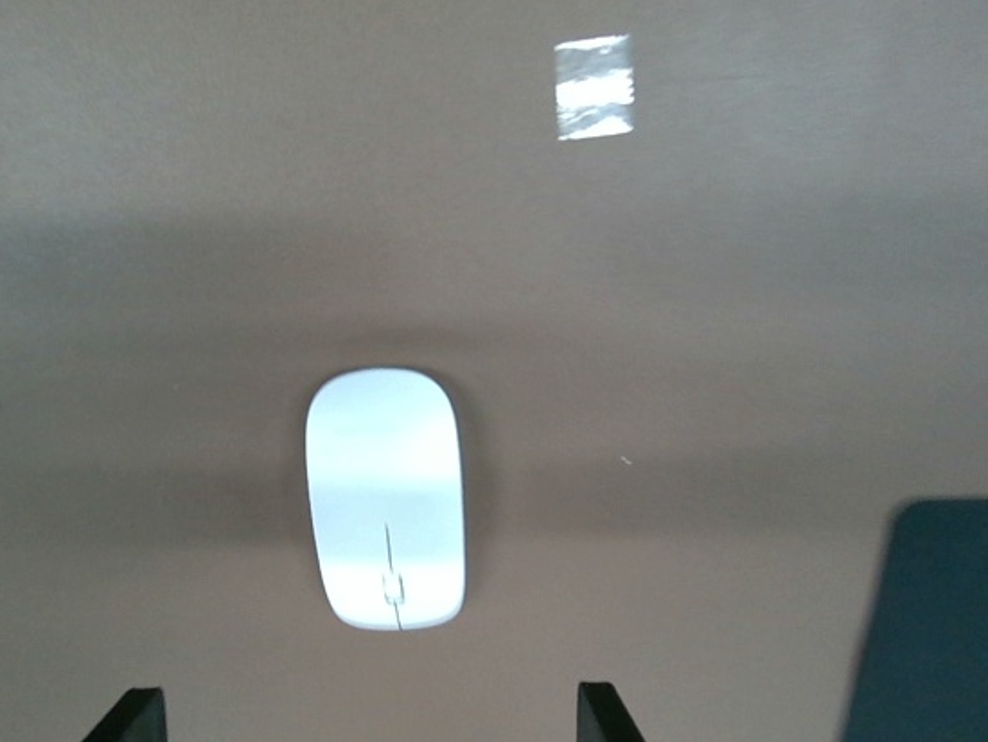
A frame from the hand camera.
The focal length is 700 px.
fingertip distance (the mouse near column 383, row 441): 11.9 cm
